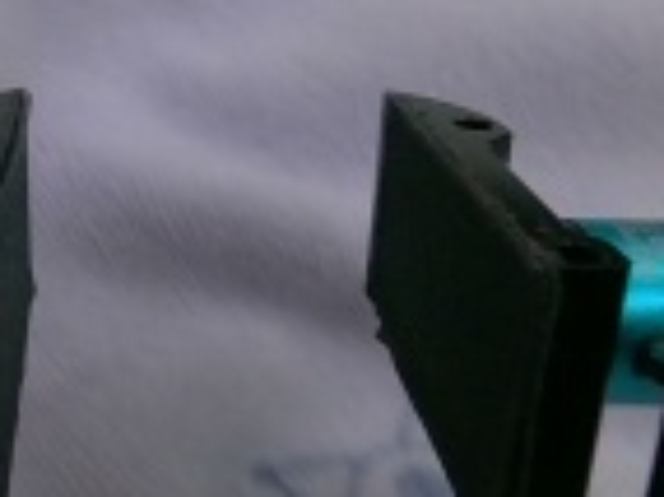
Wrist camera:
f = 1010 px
How far is the point at column 601, row 127 from where the picture was taken in cm? Roughly is fine.
about 18 centimeters
Need the camera-distance difference: the point at column 322, row 425 minus the point at column 657, row 243. I need it in cm. Roughly is fine.
about 4 centimeters
Find the distance between the point at column 359, row 262 and the camera. I need it in cm. Roughly is fine.
about 14 centimeters
Depth check: is the point at column 415, row 304 in front of the point at column 369, row 71 from the camera's point of view? Return a boolean.
true
Range to the point at column 20, row 150 in cm? Roughly is fine.
about 9 centimeters
How far is it from the point at column 601, row 127 over to the point at column 322, row 425 in cm? Roughly is fine.
about 8 centimeters
